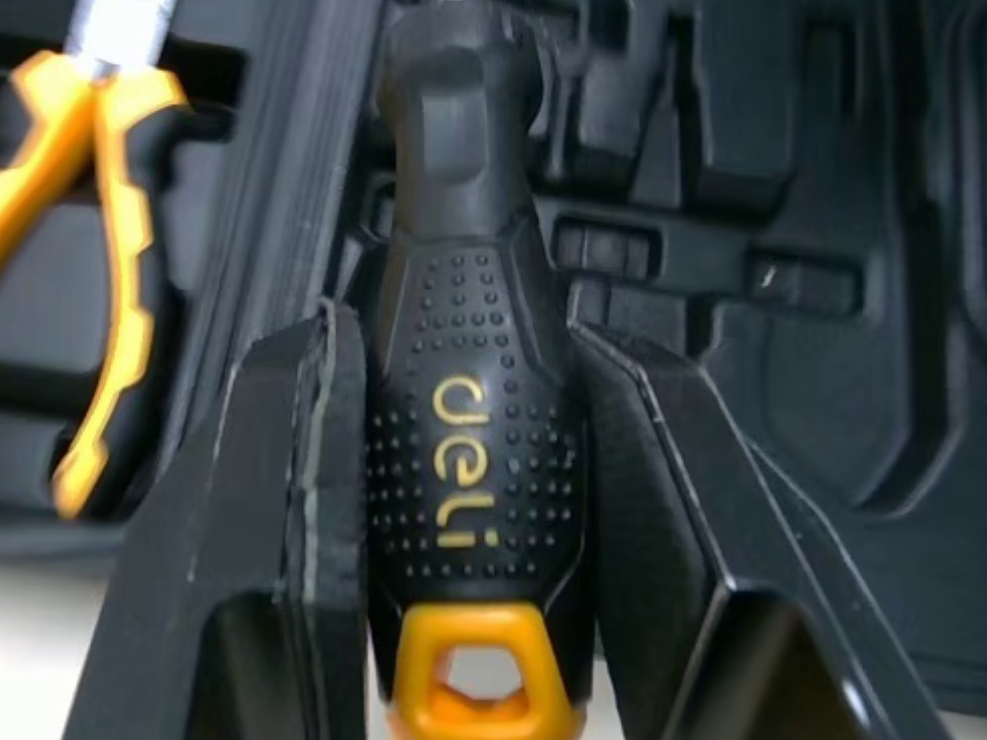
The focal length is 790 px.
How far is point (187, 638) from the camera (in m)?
0.054
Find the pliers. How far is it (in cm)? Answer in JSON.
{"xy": [97, 95], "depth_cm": 16.5}
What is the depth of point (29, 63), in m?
0.179
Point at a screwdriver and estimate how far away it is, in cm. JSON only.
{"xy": [477, 407], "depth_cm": 7.4}
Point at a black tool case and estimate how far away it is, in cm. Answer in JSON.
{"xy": [766, 155], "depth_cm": 17.7}
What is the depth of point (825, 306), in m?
0.178
